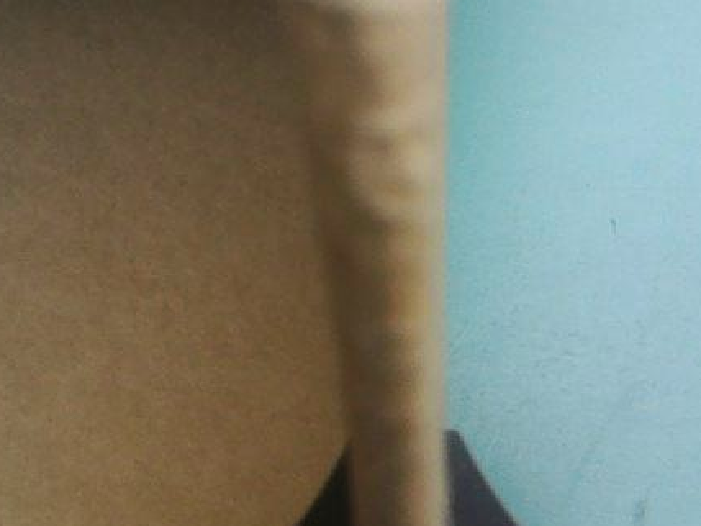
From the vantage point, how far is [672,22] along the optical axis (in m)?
0.468

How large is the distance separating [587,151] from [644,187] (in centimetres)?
3.8

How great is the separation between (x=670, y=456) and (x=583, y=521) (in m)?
0.051

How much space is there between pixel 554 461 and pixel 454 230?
0.441ft

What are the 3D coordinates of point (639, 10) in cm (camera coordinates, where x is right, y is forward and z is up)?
(17.1, 47.6, 14.9)

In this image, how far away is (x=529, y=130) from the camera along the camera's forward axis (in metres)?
0.457

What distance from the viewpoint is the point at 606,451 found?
0.375m

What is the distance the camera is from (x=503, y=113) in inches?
18.33

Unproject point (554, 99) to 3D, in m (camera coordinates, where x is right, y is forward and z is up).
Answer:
(0.117, 0.463, 0.094)

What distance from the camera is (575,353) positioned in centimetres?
39.7

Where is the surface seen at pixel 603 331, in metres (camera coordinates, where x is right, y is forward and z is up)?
(0.127, 0.399, -0.034)

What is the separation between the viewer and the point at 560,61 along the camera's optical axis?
1.550 feet

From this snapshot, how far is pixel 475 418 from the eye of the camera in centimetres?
39.5

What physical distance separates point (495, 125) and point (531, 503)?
0.696 feet

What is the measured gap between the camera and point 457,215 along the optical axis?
1.457 ft

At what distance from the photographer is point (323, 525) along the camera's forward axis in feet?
0.297

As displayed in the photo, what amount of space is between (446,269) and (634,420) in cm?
12.2

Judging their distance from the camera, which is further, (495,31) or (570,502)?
(495,31)

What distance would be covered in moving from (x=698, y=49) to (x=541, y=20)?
0.092m
